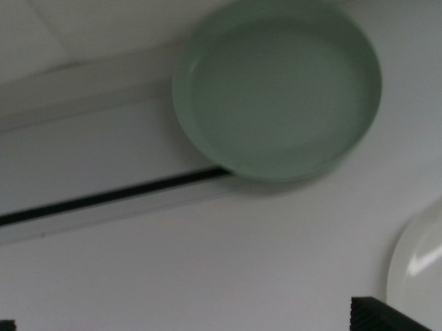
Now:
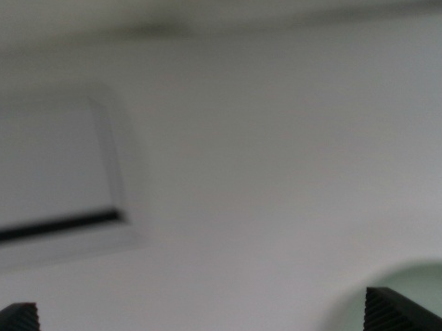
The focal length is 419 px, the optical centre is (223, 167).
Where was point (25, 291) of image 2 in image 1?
[196, 209]
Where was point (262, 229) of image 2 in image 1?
[385, 161]
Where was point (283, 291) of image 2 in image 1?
[404, 214]
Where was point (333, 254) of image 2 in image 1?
out of view
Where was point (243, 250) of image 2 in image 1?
[367, 179]
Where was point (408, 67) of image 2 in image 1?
out of view
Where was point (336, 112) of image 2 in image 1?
out of view
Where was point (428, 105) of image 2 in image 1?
out of view
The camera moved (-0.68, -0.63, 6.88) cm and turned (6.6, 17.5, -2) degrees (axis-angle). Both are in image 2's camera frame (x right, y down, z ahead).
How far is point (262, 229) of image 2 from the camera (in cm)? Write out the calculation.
In image 1: (385, 161)
Lens distortion: small
Corrected for the turn = (385, 161) rotated by (-6.6, -17.5, 2) degrees = (249, 212)
Parallax in y = 212 - 229 = -17 px
Pixels from centre = 212 - 167 = 45 px
Depth = (focal length * move down - pixels from centre * move ahead) / parallax = (419 * (-0.63) - 45 * 6.88) / (-17) = (-263.97 - 309.6) / (-17) = -573.57 / (-17) = 33.7 cm
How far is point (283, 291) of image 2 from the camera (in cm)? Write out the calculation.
In image 1: (404, 214)
Lens distortion: small
Corrected for the turn = (404, 214) rotated by (-6.6, -17.5, 2) degrees = (266, 262)
Parallax in y = 262 - 291 = -29 px
Pixels from centre = 262 - 167 = 95 px
Depth = (focal length * move down - pixels from centre * move ahead) / parallax = (419 * (-0.63) - 95 * 6.88) / (-29) = (-263.97 - 653.6) / (-29) = -917.57 / (-29) = 31.6 cm
